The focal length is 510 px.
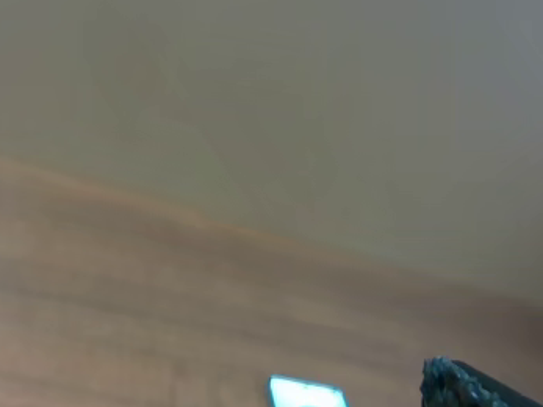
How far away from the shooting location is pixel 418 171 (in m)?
0.704

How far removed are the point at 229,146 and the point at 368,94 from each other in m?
0.180

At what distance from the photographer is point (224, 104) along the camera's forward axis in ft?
2.006

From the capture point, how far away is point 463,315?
0.710 meters

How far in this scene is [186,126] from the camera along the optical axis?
0.614 metres

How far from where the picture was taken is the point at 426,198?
0.726 meters

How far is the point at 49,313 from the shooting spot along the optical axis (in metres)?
0.391

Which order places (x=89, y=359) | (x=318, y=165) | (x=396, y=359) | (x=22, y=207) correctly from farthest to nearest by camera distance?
(x=318, y=165) → (x=396, y=359) → (x=22, y=207) → (x=89, y=359)

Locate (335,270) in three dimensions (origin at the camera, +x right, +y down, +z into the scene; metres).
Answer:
(0.080, 0.086, 0.680)

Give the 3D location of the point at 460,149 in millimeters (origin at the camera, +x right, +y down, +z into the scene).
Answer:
(242, -70, 700)

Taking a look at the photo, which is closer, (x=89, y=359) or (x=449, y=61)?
(x=89, y=359)

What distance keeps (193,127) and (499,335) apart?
1.566 ft

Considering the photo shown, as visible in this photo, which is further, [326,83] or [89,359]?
[326,83]

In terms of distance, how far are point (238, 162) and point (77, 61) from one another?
23.0cm

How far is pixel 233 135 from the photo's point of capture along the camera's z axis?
2.071ft

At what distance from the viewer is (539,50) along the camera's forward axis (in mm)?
656

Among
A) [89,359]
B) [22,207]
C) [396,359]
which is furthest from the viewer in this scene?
[396,359]

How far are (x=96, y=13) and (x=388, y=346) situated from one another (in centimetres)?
48.1

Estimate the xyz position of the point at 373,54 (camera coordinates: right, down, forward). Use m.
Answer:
(0.116, -0.176, 0.619)

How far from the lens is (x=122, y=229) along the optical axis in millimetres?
554

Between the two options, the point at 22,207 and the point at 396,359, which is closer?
the point at 22,207

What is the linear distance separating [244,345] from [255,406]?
0.231ft

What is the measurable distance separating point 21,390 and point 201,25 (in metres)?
0.417
